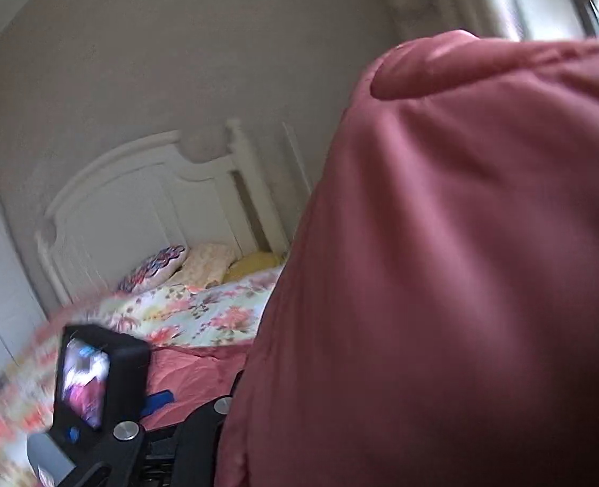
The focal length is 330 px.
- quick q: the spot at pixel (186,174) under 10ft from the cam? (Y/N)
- Y.
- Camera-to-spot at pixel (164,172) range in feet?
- Approximately 4.6ft.
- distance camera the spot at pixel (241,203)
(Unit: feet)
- Approximately 4.6ft.
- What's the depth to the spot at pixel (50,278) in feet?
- Approximately 5.6ft.
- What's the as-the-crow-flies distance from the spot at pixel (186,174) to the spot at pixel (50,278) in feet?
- Approximately 4.3ft.
